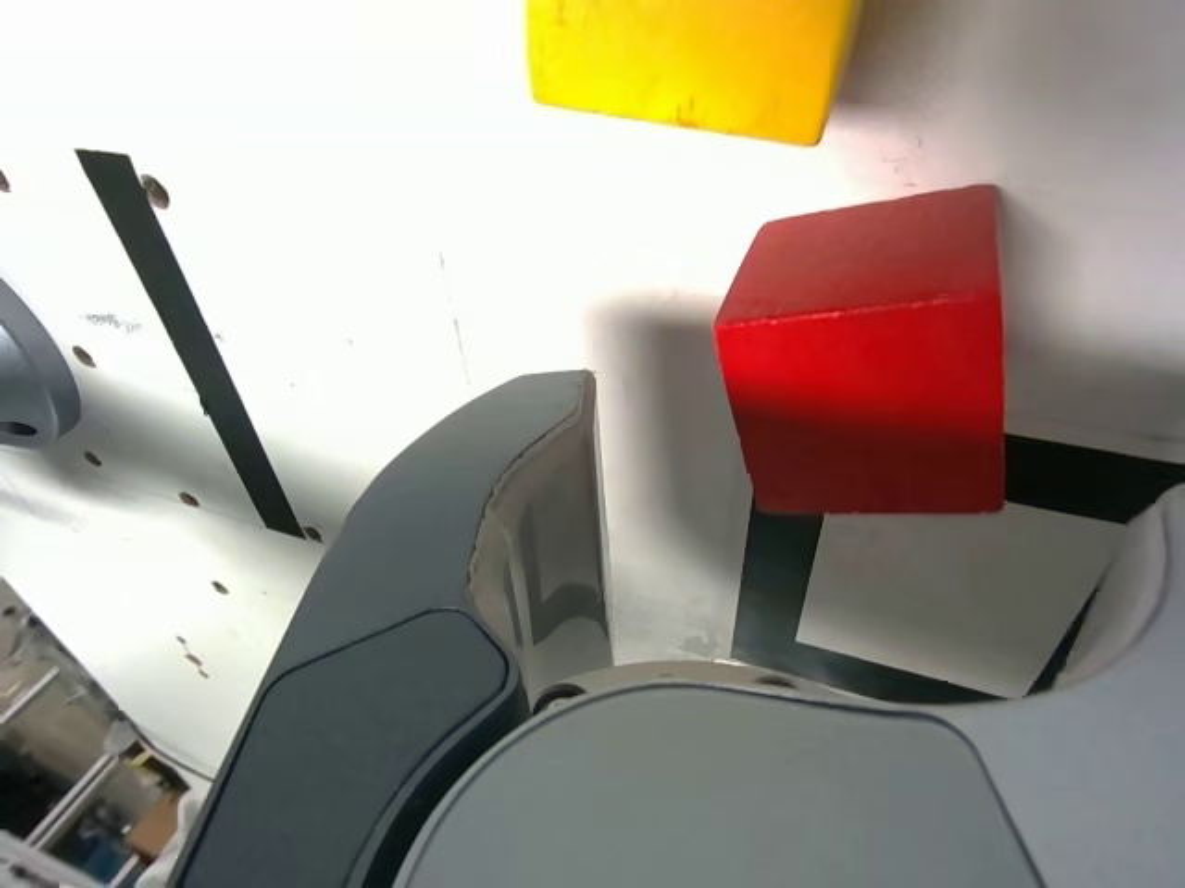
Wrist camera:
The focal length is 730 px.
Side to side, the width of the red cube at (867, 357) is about 4.0 cm.
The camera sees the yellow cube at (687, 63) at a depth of 8.9 cm.
